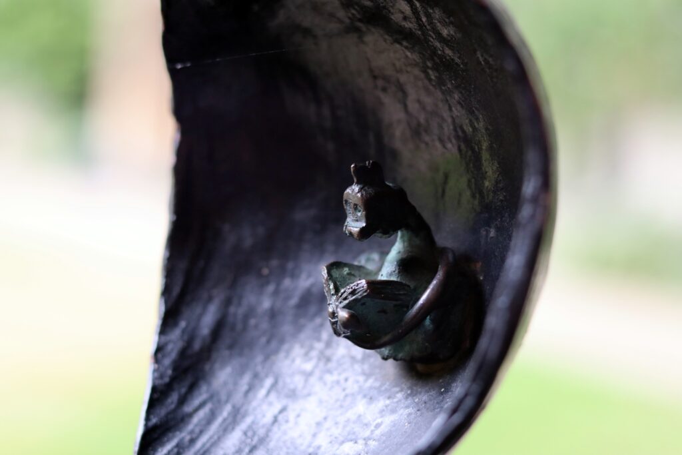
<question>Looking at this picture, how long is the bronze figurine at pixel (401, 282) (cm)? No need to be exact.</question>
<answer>Estimated 7 cm.</answer>
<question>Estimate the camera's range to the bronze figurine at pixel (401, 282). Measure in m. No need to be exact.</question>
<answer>0.37 m.</answer>
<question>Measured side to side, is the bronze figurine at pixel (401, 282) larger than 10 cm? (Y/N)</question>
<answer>N</answer>
